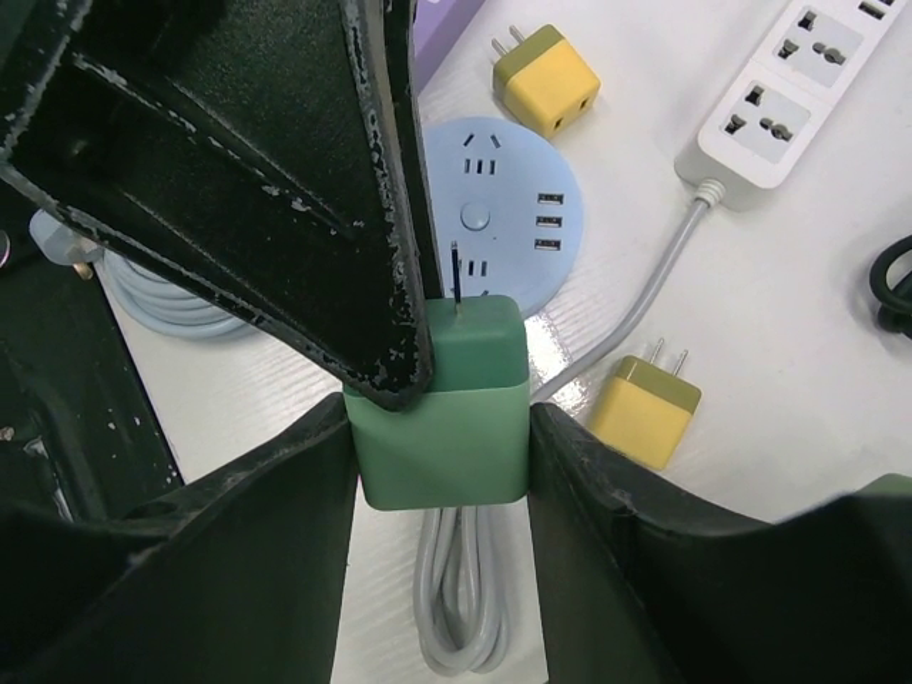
If a waterline drawn on the image rose steadily from its bottom edge, which of the white power strip or the round blue socket would it reach last?
A: the white power strip B: the round blue socket
A
After turning this image 90 degrees to the left, is the white power strip in the top or bottom half?
A: top B: bottom
A
Sharing only one half of the picture, left or right, which half would mostly show the white power strip?
A: right B: left
A
